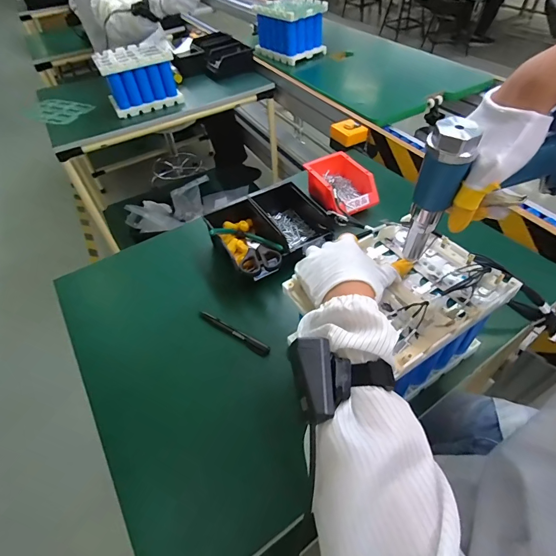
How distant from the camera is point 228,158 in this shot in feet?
7.31

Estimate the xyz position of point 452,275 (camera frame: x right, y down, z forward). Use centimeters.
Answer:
(23.1, -0.3, 46.0)

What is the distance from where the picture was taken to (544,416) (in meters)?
0.33

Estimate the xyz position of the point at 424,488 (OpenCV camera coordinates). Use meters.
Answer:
(0.106, 0.152, 0.251)

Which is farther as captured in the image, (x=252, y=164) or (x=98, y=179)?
(x=98, y=179)

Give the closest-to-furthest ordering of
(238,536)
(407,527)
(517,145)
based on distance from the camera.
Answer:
(407,527), (517,145), (238,536)

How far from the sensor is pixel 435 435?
530 millimetres

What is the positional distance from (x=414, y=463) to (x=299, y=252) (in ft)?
1.50

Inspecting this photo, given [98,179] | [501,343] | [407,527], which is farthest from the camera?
[98,179]

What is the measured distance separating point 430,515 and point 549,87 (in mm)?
334

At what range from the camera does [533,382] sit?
0.84 metres

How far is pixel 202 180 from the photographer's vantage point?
71.57 inches

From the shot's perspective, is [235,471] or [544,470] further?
[235,471]

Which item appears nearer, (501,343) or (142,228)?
(501,343)

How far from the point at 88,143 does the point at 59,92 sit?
0.52m

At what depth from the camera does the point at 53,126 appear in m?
1.30

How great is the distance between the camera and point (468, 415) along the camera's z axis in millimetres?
553

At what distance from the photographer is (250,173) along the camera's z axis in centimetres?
233.0

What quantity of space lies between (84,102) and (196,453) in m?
1.49

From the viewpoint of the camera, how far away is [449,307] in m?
0.43

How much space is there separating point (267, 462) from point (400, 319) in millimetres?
321

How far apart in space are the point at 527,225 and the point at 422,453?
2.209ft

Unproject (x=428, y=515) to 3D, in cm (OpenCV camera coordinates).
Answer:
(10.3, 16.2, 23.7)
